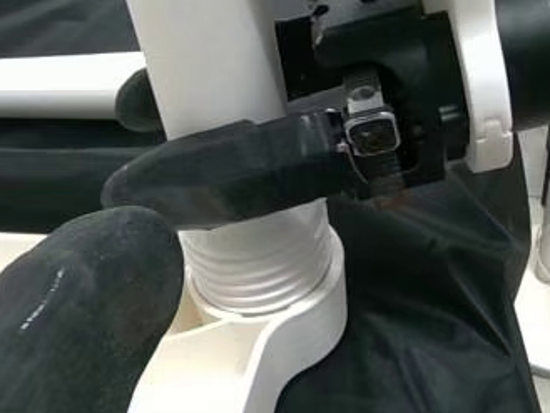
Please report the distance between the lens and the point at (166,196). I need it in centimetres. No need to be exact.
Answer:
19 centimetres
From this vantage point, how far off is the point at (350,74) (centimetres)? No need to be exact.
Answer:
18 centimetres
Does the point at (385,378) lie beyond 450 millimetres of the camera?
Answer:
no
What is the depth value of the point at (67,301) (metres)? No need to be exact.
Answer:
0.07 metres
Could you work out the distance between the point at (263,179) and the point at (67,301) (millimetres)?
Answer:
107 millimetres
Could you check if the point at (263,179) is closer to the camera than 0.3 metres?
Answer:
yes
